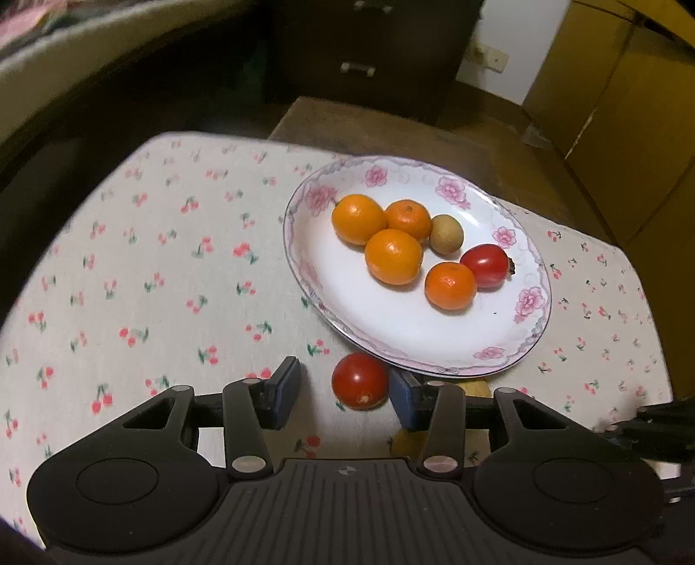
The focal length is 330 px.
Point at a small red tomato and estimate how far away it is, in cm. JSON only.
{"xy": [360, 377], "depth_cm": 14.4}
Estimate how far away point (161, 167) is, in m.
0.24
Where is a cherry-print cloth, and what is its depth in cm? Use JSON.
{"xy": [167, 281], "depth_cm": 18.2}
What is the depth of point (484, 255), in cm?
20.5
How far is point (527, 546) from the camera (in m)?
0.04
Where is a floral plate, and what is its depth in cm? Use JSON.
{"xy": [394, 324], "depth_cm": 19.1}
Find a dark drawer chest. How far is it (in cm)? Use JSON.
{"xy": [389, 55], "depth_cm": 71.4}
